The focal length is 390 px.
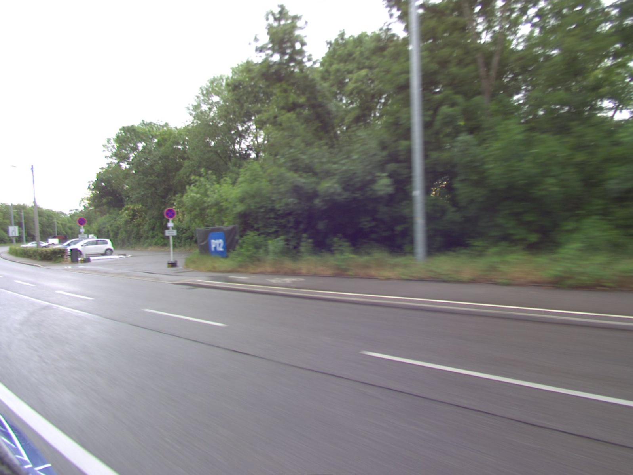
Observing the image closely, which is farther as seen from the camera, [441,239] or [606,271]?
[441,239]

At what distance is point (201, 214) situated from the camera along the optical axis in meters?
24.0

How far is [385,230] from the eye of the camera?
1469 cm

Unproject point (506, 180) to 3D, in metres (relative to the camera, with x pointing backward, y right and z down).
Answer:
(-10.83, 5.25, -1.54)

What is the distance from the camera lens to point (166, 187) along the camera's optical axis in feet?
165

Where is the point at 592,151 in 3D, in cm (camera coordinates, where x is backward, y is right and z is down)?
(-1101, 780, -236)

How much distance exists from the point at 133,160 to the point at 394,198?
153 ft

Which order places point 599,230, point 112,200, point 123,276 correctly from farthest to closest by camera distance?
point 112,200, point 123,276, point 599,230

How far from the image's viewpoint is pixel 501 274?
32.8 feet

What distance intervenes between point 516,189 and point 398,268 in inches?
163

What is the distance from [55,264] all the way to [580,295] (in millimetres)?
32962

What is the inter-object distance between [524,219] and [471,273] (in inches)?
107

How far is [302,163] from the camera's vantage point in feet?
50.8

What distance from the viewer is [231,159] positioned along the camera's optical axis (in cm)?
3949

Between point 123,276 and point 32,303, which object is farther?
point 123,276

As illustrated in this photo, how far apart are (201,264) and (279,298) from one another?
10018 millimetres

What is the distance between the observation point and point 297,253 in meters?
17.1

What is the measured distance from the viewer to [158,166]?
50.2 meters

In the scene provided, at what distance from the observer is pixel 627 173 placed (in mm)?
10085

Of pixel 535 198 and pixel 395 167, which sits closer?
pixel 535 198

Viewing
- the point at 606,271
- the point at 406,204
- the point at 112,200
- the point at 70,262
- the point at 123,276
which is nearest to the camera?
the point at 606,271

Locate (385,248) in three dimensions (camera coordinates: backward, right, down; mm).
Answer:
(-15390, 2699, 424)

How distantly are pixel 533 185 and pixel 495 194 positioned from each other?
1.14m
